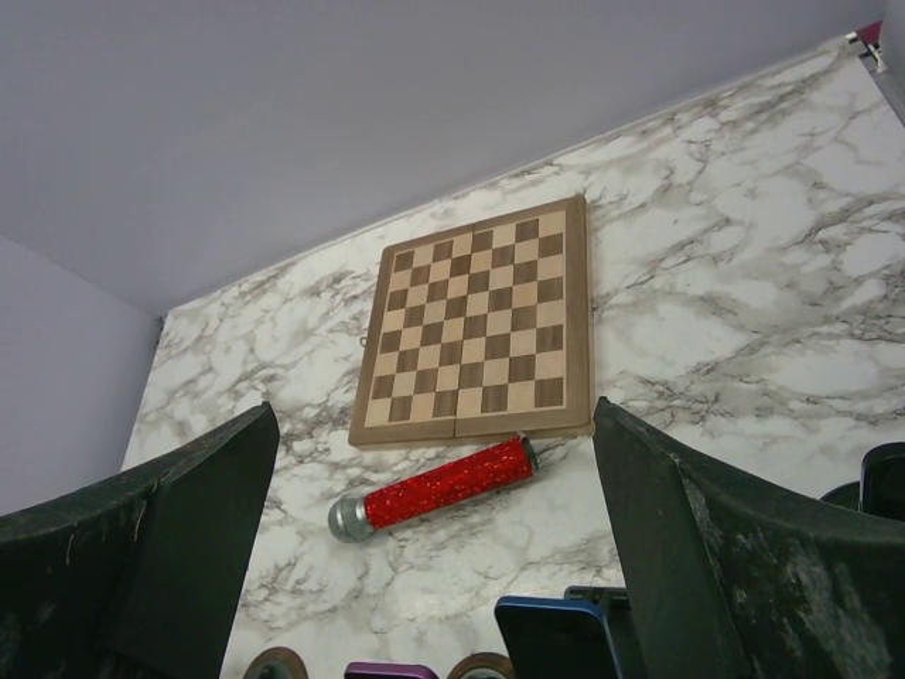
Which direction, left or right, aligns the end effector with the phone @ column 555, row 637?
Right.

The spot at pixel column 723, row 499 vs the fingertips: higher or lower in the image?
Lower.

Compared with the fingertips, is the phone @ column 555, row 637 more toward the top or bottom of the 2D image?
Bottom.

